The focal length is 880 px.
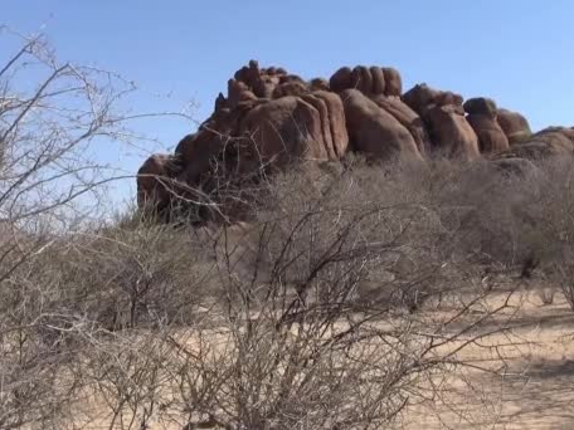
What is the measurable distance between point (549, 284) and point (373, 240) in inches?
539

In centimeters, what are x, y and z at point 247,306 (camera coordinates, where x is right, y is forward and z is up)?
(-22, 498, -51)

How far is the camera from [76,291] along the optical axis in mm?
7879

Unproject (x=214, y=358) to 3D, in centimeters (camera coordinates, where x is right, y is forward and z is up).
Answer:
(-40, 491, -80)

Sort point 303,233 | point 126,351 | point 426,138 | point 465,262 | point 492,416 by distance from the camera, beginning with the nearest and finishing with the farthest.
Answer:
point 126,351, point 303,233, point 465,262, point 492,416, point 426,138

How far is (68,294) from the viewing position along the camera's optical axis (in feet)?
25.3

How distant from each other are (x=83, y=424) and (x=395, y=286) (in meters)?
2.48

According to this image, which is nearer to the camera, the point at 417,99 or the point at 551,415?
the point at 551,415

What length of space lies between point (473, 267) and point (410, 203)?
1.05 m

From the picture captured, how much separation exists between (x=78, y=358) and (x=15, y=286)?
496mm

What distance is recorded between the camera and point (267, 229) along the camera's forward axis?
5.82 metres

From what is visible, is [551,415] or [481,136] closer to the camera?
[551,415]

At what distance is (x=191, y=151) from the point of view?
39.6 meters

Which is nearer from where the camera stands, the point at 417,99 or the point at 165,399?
the point at 165,399

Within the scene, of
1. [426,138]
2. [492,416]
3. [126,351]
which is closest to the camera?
[126,351]

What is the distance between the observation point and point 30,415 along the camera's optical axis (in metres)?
4.54

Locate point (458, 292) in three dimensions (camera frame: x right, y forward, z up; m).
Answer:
(1.18, 6.03, -0.53)

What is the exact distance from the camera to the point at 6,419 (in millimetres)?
4267

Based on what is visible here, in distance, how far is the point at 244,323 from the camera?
4.98 m

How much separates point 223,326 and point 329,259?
0.73 m

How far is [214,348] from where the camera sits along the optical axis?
4.99 m

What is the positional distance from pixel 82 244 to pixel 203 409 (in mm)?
1177

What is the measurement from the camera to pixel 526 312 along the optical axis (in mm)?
17429
